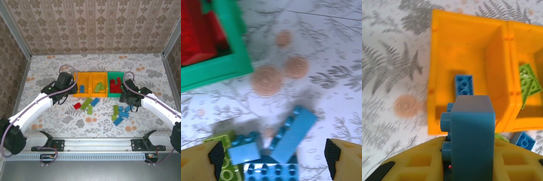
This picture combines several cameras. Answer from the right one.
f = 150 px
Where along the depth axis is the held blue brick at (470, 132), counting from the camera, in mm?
62
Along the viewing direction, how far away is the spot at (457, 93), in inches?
9.8
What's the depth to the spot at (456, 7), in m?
0.318
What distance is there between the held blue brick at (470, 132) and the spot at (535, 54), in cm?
32.1
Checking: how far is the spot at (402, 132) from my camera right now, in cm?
24.3
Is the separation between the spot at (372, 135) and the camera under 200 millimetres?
no
